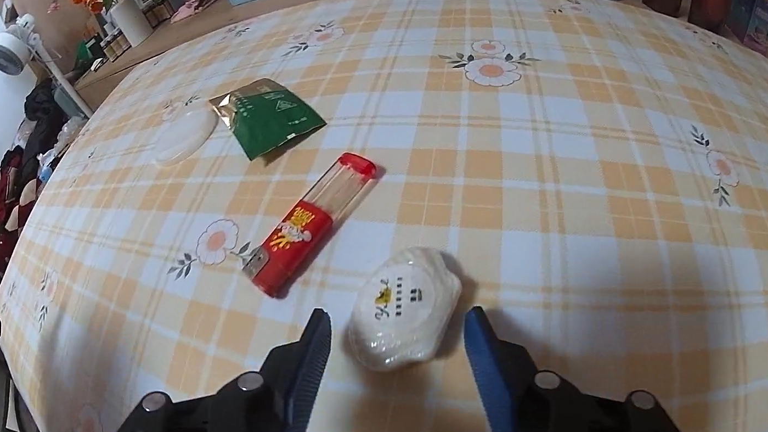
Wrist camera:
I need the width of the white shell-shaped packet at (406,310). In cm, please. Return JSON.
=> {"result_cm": 3.7}
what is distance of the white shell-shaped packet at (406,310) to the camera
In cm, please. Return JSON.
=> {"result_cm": 12.0}
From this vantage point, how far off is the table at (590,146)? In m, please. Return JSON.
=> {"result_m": 0.164}
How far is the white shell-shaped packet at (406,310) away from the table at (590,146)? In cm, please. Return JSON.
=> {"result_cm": 13.7}
